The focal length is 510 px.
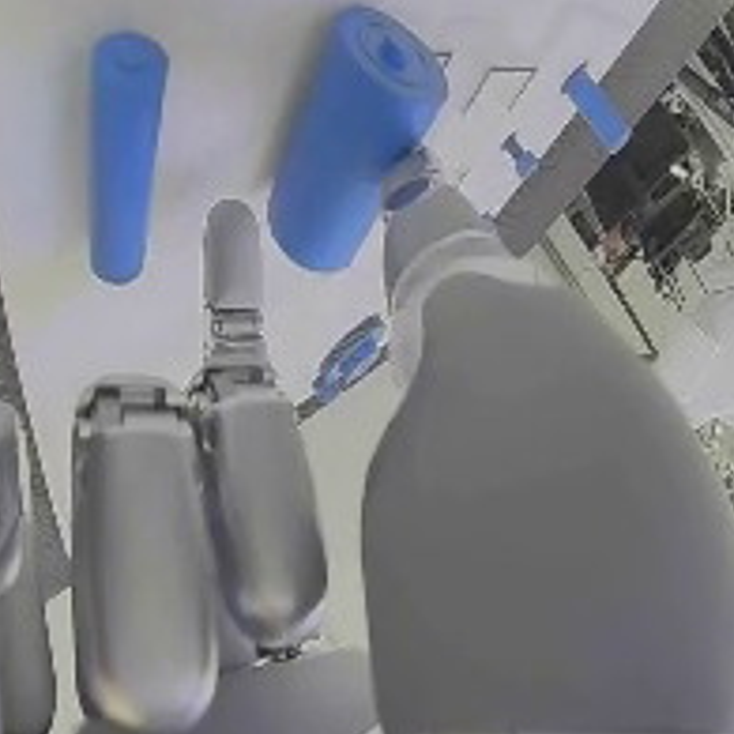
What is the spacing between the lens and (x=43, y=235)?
104 mm

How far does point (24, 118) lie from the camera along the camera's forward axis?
80 mm

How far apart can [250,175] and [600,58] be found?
0.851 feet

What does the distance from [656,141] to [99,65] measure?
200.1 cm

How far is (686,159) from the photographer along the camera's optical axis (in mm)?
1595

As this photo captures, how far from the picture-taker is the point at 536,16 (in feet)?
0.629

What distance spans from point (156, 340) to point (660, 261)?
2.133 m

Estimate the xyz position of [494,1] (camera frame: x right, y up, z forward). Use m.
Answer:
(0.048, 0.106, 0.164)

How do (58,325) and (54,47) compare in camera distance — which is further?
(58,325)

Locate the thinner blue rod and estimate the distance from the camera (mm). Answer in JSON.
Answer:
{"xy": [126, 148], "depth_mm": 86}

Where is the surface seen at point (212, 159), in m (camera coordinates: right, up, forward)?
(-0.042, 0.046, 0.131)

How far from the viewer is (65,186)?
0.328 feet

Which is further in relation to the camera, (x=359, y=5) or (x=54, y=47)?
(x=359, y=5)

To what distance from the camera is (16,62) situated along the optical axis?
0.233 feet

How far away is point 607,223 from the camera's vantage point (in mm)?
1807

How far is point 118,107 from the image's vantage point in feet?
0.261
